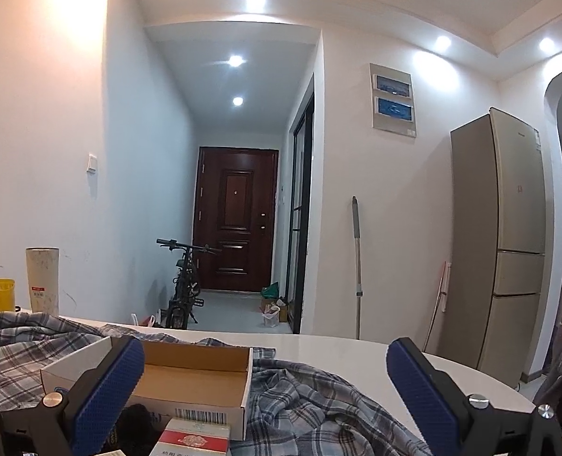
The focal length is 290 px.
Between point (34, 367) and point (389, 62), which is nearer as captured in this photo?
point (34, 367)

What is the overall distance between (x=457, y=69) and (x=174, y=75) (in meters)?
2.61

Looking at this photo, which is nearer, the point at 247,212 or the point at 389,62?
the point at 389,62

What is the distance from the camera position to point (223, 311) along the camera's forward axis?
3248mm

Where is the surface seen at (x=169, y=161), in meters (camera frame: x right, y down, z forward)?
(-1.132, -0.706, 2.758)

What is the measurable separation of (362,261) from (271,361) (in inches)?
52.76

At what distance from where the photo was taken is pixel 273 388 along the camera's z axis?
1.080ft

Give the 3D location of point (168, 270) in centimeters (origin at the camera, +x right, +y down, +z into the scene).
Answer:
(-123.9, 45.5, 298.6)

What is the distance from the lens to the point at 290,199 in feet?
11.26

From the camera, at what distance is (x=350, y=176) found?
1664mm

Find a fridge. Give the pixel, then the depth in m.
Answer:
(499, 247), 1.270 m

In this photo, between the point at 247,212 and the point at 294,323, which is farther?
the point at 247,212

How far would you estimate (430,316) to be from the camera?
1695 mm

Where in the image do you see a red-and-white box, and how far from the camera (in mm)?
[190, 455], 151 mm

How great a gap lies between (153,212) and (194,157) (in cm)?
179.8

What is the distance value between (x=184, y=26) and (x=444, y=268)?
97.68 inches

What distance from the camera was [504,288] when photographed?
1.24 meters

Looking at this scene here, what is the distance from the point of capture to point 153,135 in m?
2.20

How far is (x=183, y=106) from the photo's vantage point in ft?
10.06
